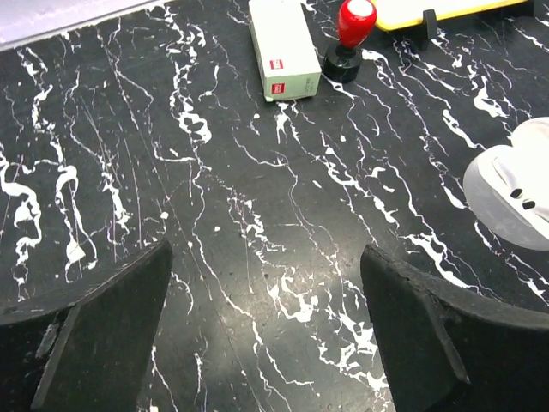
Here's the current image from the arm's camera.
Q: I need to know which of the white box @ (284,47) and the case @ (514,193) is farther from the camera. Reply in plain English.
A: The white box, by depth.
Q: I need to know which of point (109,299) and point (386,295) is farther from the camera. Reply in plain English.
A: Point (386,295), by depth.
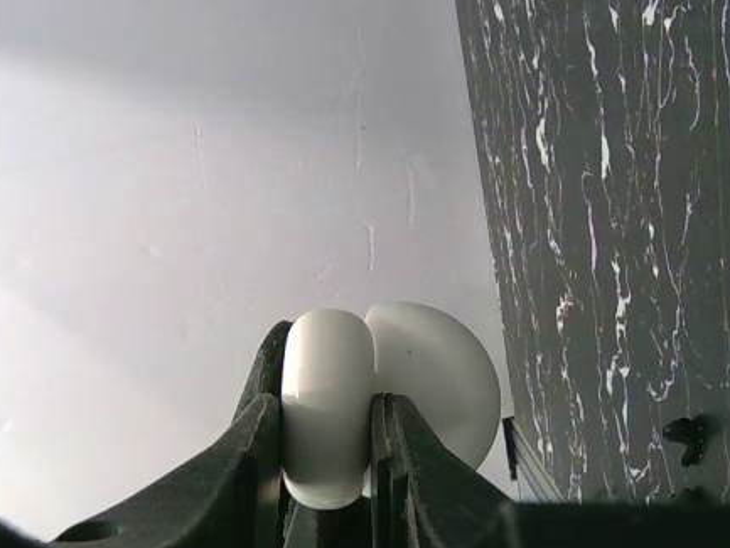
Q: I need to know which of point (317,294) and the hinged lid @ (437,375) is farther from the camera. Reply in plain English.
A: Point (317,294), by depth.
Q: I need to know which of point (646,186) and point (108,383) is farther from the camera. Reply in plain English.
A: Point (108,383), by depth.
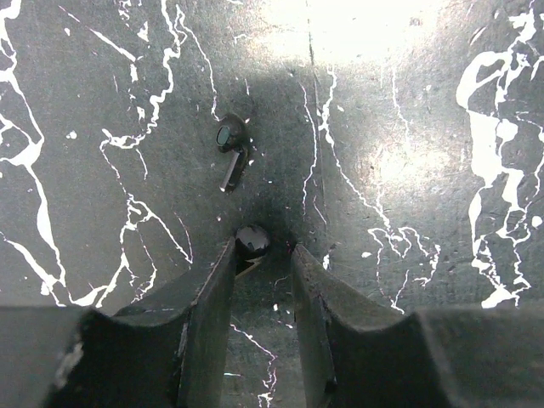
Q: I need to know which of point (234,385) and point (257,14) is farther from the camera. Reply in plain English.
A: Point (234,385), by depth.
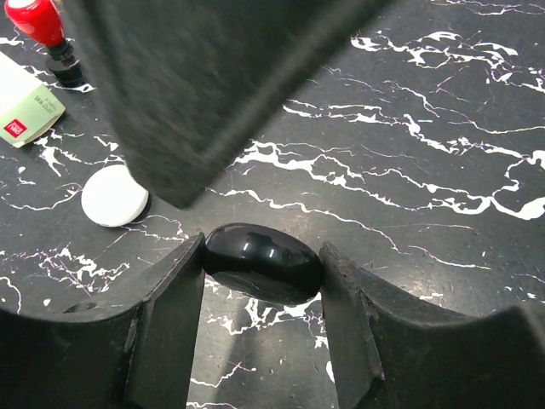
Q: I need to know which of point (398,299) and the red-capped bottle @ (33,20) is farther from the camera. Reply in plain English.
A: The red-capped bottle @ (33,20), by depth.
